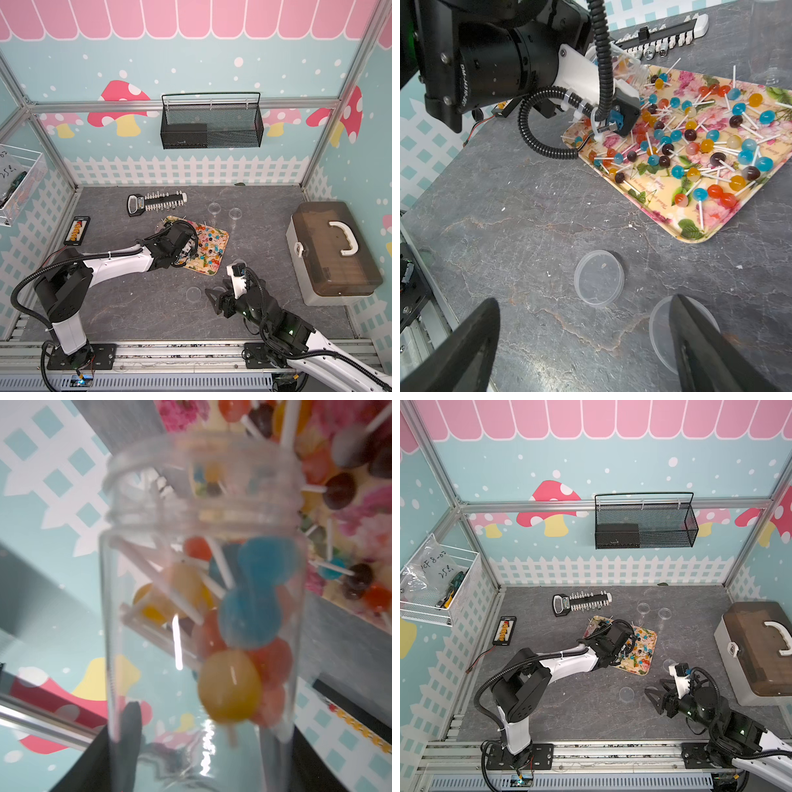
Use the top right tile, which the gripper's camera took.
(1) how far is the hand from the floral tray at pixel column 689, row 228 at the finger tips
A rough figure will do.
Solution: 7 inches
